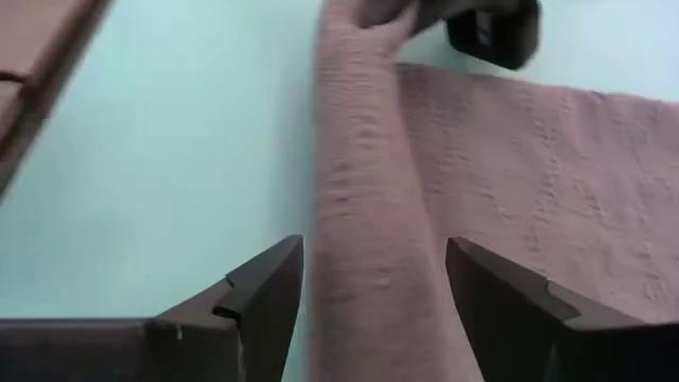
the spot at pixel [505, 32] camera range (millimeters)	215
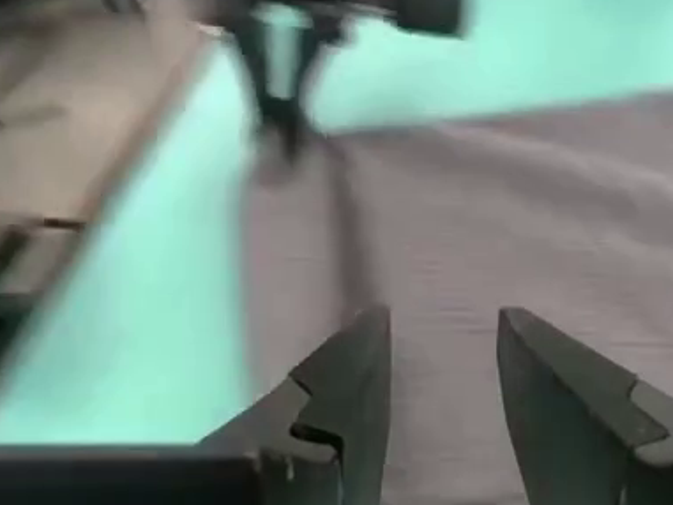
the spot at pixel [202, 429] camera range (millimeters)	234
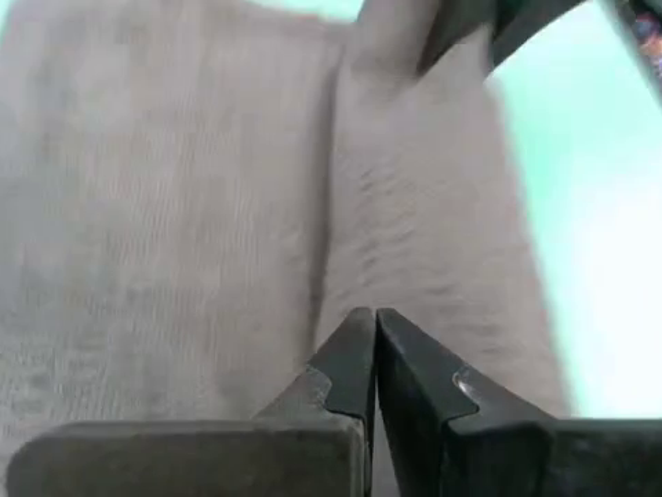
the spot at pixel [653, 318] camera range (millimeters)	202
